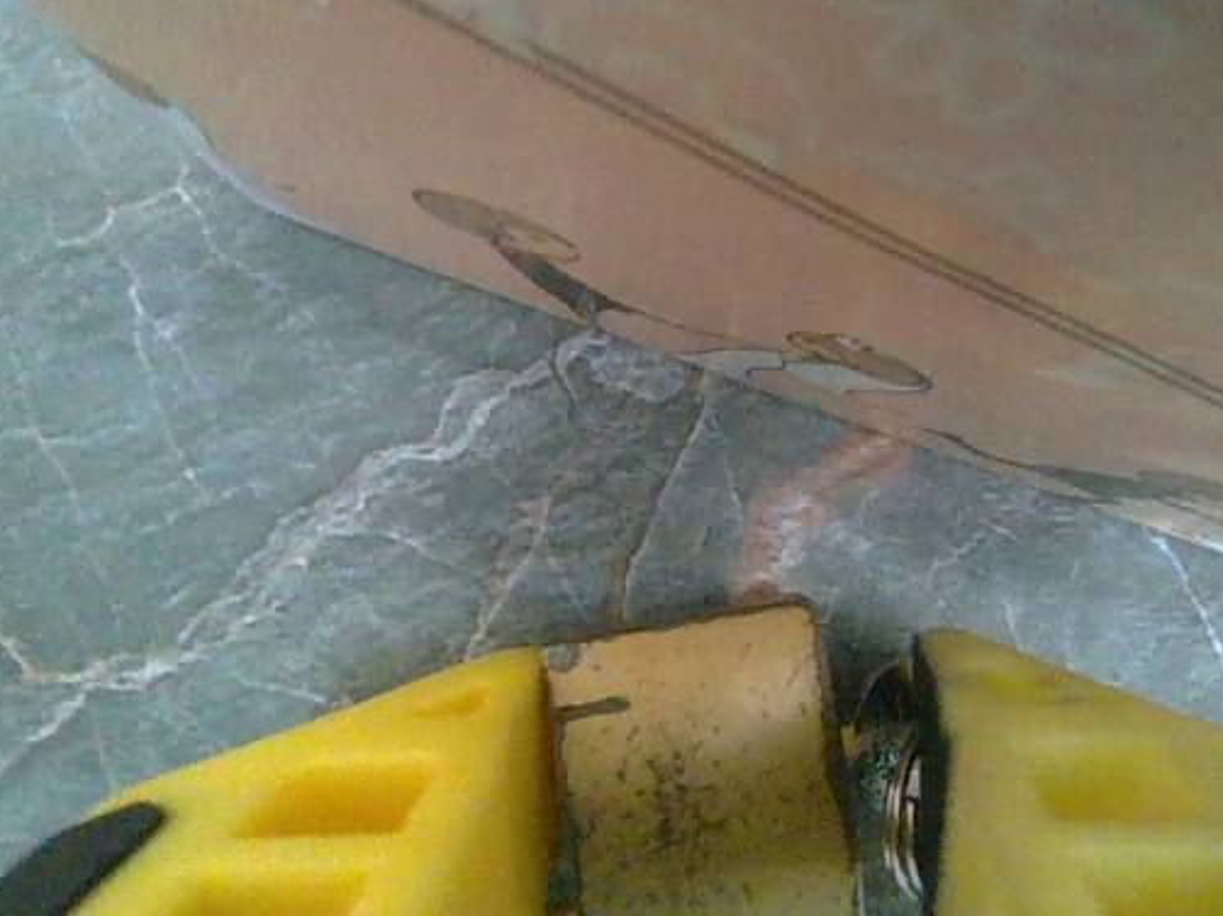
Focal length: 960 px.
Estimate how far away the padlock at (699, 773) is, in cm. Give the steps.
True size ≈ 2.4 cm
Endpoints: (558, 791), (829, 757)
Size in pixels = sqrt((829 - 558)^2 + (791 - 757)^2) = 273 px
Distance = focal length * true size / size in pixels = 960 * 2.4 / 273 = 8.4 cm
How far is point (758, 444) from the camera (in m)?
0.104
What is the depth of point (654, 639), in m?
0.088
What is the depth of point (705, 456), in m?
0.102
